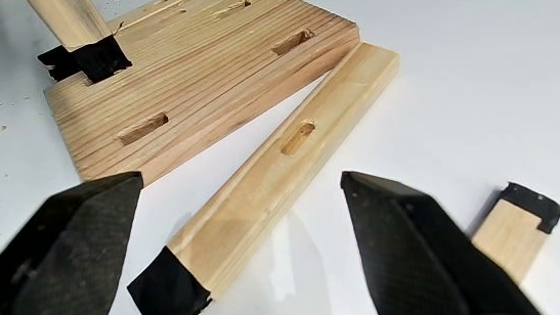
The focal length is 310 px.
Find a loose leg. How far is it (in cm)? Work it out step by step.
Pixel: (281, 173)
Endpoints: (242, 166), (287, 208)
Size in the image = √((287 - 242)² + (208 - 166)²) = 62 px
Real size ≈ 3.5 cm
Depth = focal length · real size / size in the image = 310 · 3.5 / 62 = 17.5 cm
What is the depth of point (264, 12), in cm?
27.2
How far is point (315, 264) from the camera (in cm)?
15.9
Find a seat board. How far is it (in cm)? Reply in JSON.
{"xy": [208, 71], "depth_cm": 23.5}
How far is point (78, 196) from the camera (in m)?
0.07
